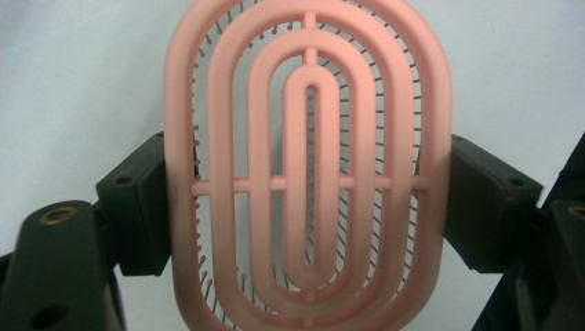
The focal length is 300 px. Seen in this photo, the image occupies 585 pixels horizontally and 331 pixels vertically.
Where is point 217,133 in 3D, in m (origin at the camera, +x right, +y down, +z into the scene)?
(-0.020, -0.009, 0.079)

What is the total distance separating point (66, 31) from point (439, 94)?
0.542ft

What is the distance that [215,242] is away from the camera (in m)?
0.082

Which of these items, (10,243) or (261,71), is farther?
(10,243)

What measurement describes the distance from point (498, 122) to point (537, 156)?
0.029 m

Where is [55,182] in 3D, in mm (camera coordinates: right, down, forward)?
(-118, 8, 147)

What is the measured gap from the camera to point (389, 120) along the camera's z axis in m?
0.082

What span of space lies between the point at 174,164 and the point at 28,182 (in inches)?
4.68

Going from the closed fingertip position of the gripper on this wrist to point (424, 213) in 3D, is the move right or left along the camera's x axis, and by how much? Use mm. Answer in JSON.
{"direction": "right", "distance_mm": 33}

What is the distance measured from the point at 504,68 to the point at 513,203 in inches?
4.70

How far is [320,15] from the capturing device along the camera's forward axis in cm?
8.1

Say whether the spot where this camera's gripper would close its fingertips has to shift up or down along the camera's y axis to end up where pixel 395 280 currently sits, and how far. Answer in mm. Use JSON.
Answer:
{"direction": "down", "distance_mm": 37}

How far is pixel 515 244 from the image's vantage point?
0.071 m

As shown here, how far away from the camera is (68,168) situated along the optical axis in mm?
147

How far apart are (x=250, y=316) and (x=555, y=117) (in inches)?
7.12

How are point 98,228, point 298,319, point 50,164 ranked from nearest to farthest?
point 98,228 < point 298,319 < point 50,164

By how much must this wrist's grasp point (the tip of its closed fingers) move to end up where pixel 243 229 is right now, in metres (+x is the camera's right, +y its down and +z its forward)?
(-0.029, 0.037, 0.043)

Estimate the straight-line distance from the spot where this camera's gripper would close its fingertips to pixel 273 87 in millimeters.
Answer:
50

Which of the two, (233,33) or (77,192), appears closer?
(233,33)

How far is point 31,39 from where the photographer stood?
0.141 meters

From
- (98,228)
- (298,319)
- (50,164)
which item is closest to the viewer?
(98,228)

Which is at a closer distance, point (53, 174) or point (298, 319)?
point (298, 319)

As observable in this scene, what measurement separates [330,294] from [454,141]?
5.9 cm

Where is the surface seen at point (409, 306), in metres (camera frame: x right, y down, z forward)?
(0.034, 0.041, 0.087)

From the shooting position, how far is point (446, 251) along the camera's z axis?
0.161 metres

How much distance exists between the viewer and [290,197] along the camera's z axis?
8.1 cm

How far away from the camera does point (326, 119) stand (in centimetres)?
7.9
